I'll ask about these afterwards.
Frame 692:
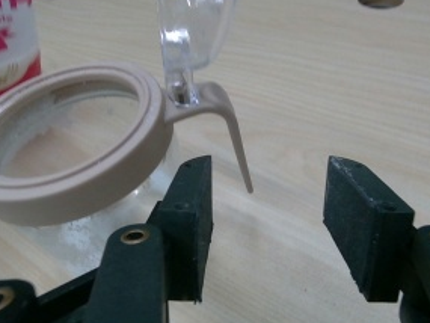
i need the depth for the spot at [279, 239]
Roughly 181 mm from the viewpoint.

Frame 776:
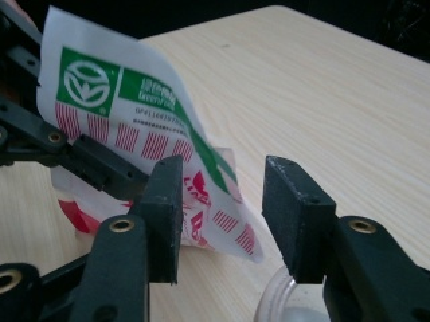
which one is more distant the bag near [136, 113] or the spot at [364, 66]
That would be the spot at [364, 66].

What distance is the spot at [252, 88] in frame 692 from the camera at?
It's 281 mm away.

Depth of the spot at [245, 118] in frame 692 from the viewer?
Depth: 256 mm.

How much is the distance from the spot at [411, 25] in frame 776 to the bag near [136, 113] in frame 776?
That's roughly 2022 mm.

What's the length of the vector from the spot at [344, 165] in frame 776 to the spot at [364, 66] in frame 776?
Around 229 mm.

